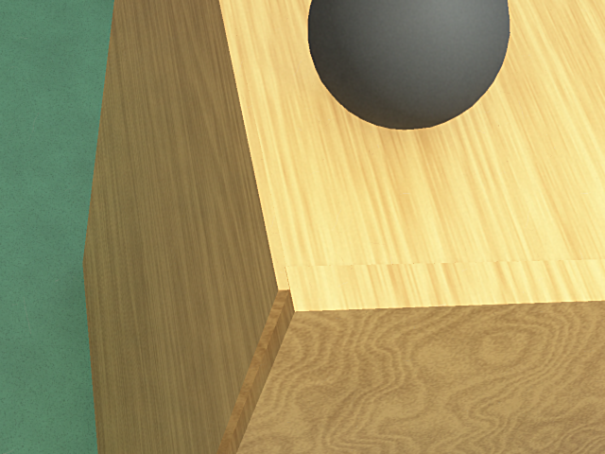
Prompt: From this vantage point, how far off is the surface at (589, 452)?
A: 685 millimetres
B: 453 millimetres
Response: B: 453 millimetres

Prompt: Looking at this photo, is the surface at (81, 173) farther from the camera than the surface at (218, 118)?
A: Yes
B: No
Response: A: Yes

Prompt: Distance from the surface at (218, 118) to the surface at (81, 173)?
A: 2561 millimetres
B: 1240 millimetres
C: 5291 millimetres
D: 600 millimetres
Response: D: 600 millimetres

Prompt: depth check: the surface at (298, 204) vs the surface at (211, 15), which is farther
A: the surface at (211, 15)
B: the surface at (298, 204)
Response: A: the surface at (211, 15)

Prompt: What's the straight distance from the surface at (589, 452) over to the surface at (93, 211)?
A: 479 millimetres
B: 295 millimetres
Response: A: 479 millimetres

Prompt: what depth is the surface at (92, 371) at
A: 843 millimetres
B: 597 millimetres
Response: A: 843 millimetres

Prompt: Calculate the distance from the surface at (92, 371) to the surface at (211, 15).
A: 1345 millimetres
B: 2211 millimetres
C: 498 millimetres
D: 819 millimetres
Response: C: 498 millimetres

